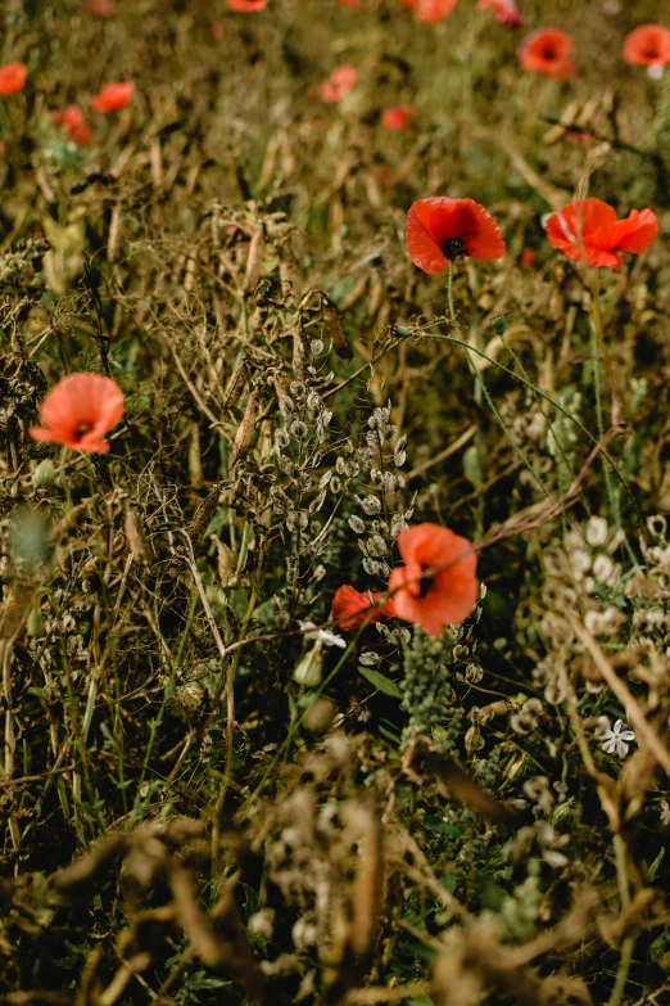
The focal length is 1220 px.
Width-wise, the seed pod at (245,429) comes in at 1.0 centimeters.
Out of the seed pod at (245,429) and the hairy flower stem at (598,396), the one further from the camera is the hairy flower stem.
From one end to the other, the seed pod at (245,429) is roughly 4.4 centimeters.
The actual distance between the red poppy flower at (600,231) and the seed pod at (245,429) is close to 25.9 centimeters.
